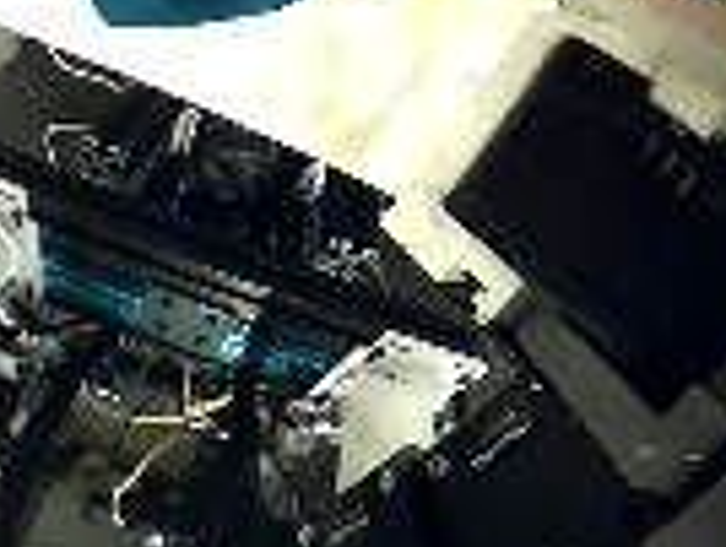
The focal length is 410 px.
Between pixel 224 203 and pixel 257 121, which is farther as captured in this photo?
pixel 224 203

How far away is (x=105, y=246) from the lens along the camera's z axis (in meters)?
0.317

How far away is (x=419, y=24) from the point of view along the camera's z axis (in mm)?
245

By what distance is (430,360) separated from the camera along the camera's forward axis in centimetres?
41.1

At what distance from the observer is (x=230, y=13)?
215 mm

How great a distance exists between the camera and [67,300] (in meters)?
0.385

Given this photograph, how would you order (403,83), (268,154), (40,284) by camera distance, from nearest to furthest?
(403,83), (40,284), (268,154)

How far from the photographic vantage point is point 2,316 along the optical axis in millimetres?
356

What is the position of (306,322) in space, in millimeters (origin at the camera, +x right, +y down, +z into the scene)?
(-52, 47, 387)

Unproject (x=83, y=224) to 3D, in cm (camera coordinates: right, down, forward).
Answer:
(-23.6, -3.6, 29.8)

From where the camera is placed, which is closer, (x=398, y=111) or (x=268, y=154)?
(x=398, y=111)

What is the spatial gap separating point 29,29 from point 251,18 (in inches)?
7.65

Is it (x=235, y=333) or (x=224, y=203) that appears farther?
(x=224, y=203)

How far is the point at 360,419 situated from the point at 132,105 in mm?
396

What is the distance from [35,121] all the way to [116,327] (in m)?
0.981

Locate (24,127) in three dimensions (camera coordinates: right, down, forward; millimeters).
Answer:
(-1019, -426, 929)

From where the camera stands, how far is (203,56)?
258 millimetres

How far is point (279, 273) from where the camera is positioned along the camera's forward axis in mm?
364

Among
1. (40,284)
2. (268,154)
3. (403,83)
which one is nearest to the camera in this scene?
(403,83)

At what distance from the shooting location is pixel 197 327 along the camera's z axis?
0.397 m

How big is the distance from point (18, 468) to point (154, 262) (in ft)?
0.706

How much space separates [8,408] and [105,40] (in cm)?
49.5

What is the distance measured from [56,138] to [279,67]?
1.042 meters
